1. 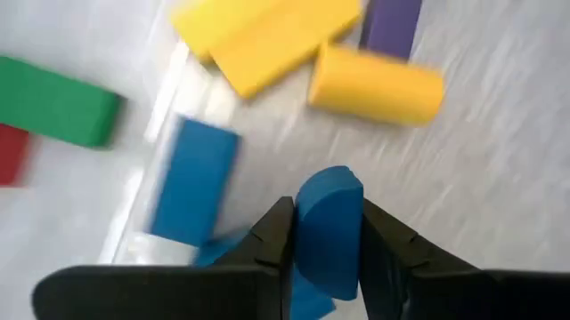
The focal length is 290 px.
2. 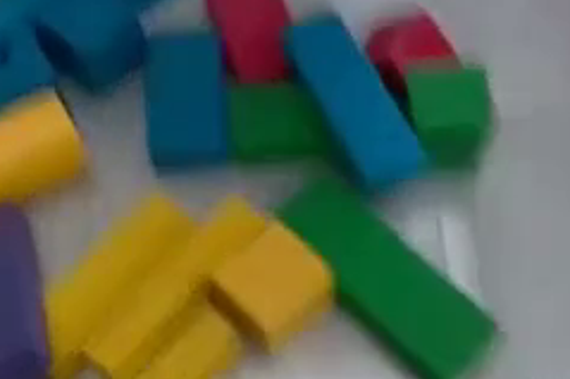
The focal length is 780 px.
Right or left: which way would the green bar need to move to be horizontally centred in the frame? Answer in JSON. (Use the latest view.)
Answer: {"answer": "left"}
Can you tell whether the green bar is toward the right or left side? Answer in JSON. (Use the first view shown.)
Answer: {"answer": "left"}
